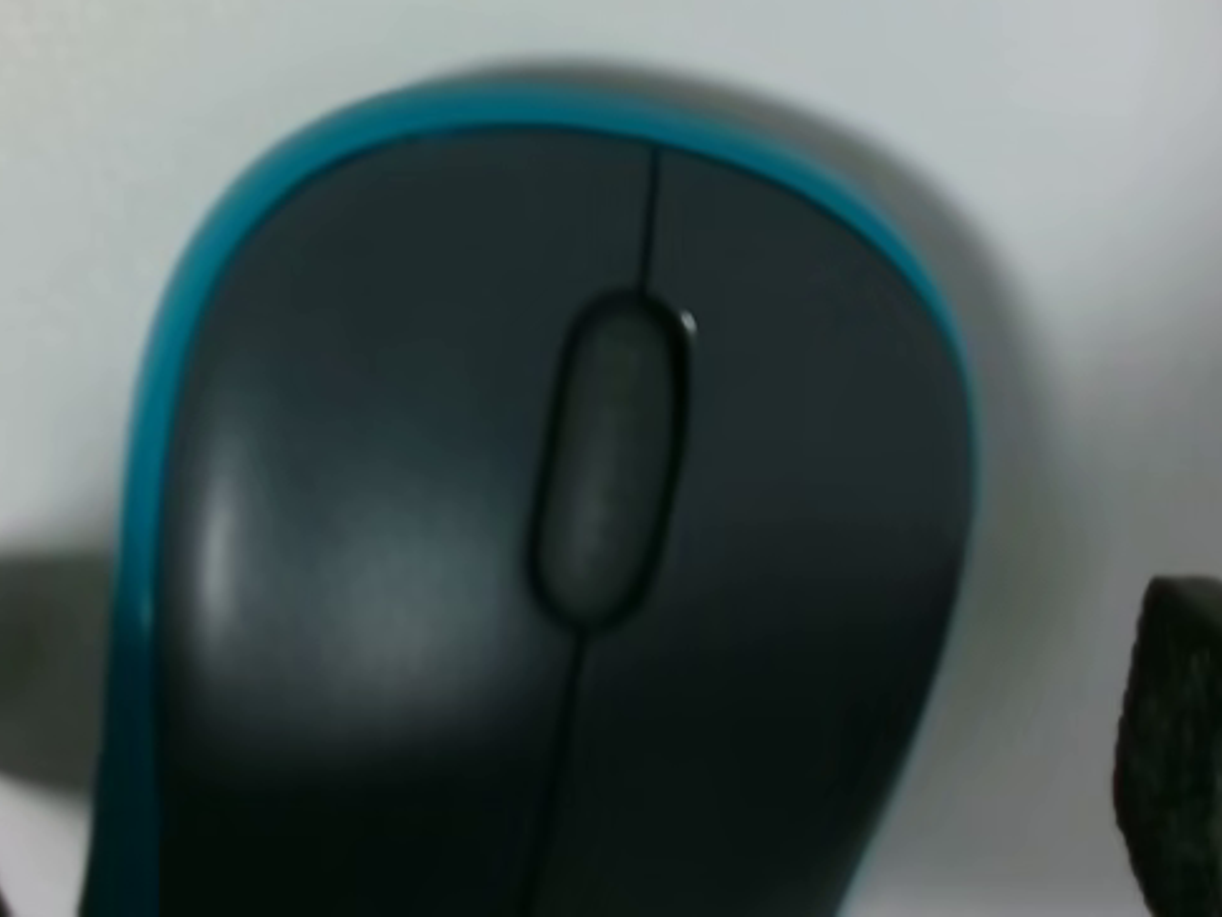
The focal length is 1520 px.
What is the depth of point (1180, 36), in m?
0.110
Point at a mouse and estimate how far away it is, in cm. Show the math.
Location: (551, 481)
Endpoints: (128, 479), (962, 561)
Apparent size = √((962 − 128)² + (561 − 479)²) = 838 px
True size ≈ 5.5 cm
Depth = focal length × true size ÷ apparent size = 1520 × 5.5 ÷ 838 = 10.0 cm
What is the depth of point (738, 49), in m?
0.109
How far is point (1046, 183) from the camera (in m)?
0.114
